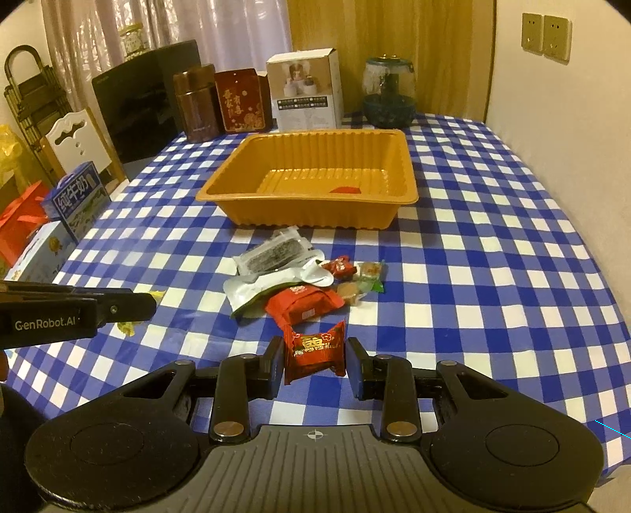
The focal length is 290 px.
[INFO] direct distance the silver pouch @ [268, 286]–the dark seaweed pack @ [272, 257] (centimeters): 4
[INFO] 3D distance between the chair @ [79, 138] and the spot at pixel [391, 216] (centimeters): 158
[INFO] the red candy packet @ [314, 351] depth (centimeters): 14
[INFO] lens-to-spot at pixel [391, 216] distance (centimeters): 34
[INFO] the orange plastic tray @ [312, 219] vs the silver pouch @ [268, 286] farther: orange plastic tray
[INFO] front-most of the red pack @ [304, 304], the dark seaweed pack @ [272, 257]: red pack
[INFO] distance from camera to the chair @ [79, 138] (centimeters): 102
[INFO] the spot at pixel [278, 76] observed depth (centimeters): 51
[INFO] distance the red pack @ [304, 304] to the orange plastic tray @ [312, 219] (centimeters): 14
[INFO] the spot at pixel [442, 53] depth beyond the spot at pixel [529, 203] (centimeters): 14
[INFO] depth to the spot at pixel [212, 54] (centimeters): 120
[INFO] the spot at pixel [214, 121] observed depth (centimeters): 63
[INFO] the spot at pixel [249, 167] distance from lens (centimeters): 46
